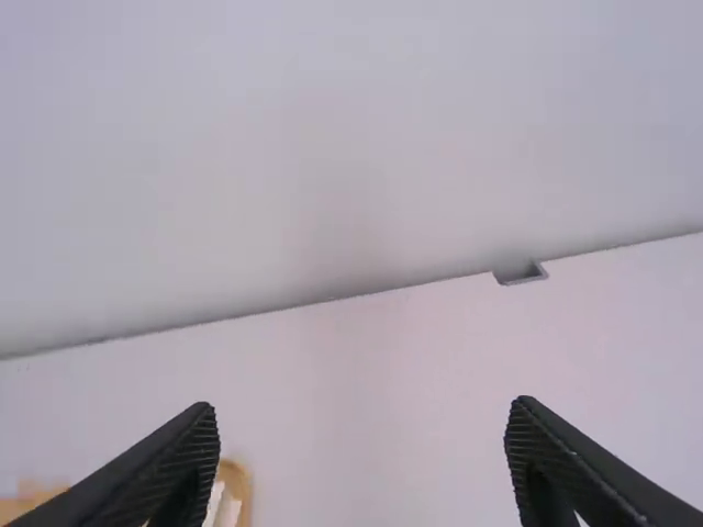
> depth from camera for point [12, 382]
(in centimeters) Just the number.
51.4
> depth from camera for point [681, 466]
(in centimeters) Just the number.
36.9
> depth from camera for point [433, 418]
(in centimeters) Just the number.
42.5
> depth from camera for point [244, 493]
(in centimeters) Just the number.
38.4
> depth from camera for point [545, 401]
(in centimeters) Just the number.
42.7
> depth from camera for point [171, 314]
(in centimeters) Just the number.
57.1
